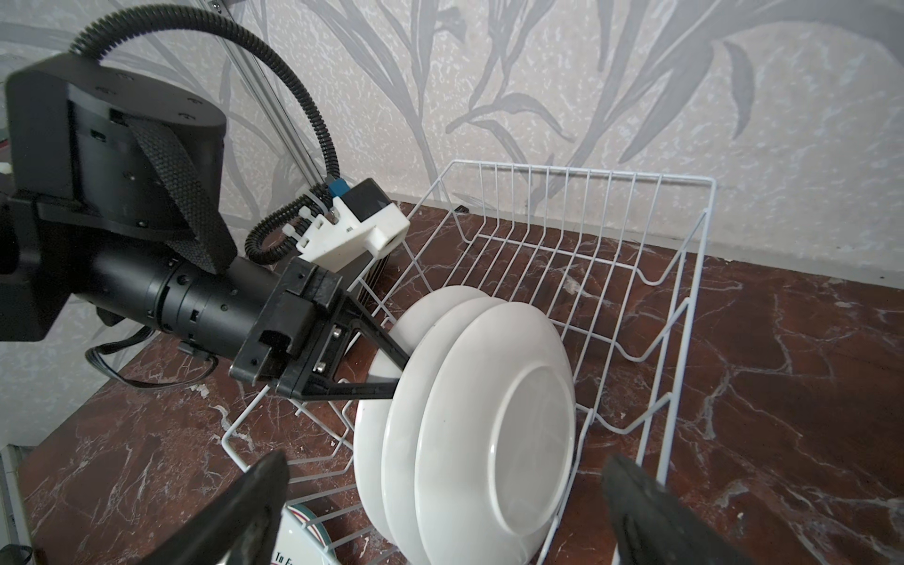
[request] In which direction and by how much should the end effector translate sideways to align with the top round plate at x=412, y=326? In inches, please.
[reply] Left 0.7 inches
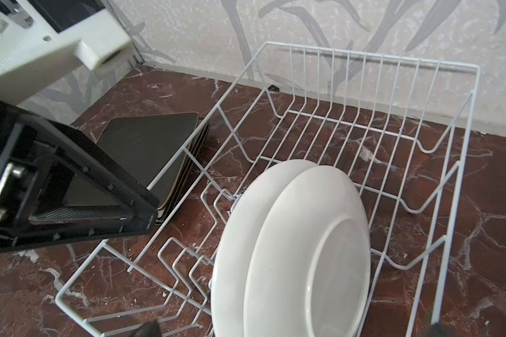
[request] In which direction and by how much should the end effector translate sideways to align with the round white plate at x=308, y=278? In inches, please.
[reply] Right 0.6 inches
